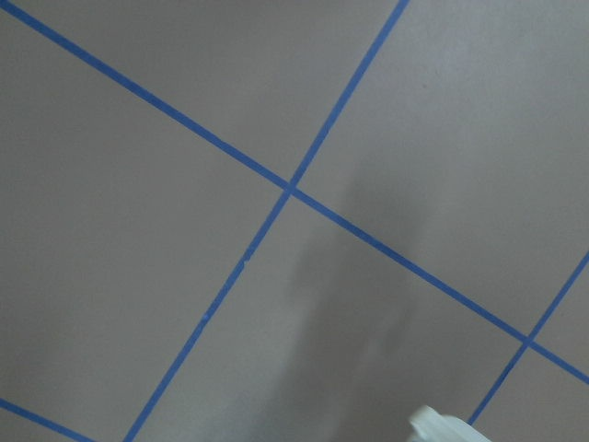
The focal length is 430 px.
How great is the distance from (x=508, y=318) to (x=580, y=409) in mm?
198

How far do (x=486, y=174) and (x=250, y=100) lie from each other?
1.006ft

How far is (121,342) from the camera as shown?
51.3cm

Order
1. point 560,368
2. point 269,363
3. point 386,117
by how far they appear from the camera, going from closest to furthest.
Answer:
point 386,117 → point 269,363 → point 560,368

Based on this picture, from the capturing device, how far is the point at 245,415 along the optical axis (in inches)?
21.70

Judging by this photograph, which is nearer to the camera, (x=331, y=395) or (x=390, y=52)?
(x=390, y=52)

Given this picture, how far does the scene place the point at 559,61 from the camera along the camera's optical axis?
52.6 centimetres

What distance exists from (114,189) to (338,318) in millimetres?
310

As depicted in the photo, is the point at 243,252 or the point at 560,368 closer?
the point at 243,252

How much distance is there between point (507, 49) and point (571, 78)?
0.10 meters

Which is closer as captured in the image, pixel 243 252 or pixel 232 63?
pixel 232 63

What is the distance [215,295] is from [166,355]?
0.319 feet

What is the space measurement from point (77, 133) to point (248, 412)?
0.39 meters

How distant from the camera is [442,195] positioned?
0.54 meters

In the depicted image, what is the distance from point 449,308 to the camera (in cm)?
56.6

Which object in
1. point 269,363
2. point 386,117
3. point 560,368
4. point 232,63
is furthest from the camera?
point 560,368

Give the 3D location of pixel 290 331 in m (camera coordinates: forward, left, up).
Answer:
(0.540, 0.006, -0.137)

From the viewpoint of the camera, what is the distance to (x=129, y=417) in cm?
53.0

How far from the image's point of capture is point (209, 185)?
495 millimetres

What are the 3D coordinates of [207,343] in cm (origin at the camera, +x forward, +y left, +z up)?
(52.8, 10.8, -14.7)

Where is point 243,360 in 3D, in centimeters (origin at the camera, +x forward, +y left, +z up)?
(53.8, 6.5, -17.2)

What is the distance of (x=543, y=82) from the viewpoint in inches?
20.81

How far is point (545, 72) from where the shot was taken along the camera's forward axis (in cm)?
52.7
